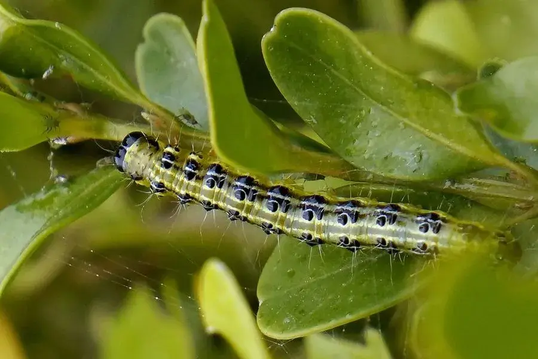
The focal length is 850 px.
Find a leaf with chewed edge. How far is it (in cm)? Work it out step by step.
Location: (370, 103)
Endpoints: (266, 35), (508, 164)
Size in pixels = sqrt((508 - 266)^2 + (164 - 35)^2) = 274 px
Physical size: about 2.2 cm
Depth = focal length * physical size / size in pixels = 850 * 2.2 / 274 = 6.8 cm
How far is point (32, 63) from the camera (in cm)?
7.5
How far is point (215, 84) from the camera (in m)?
0.063
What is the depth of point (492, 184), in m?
0.072
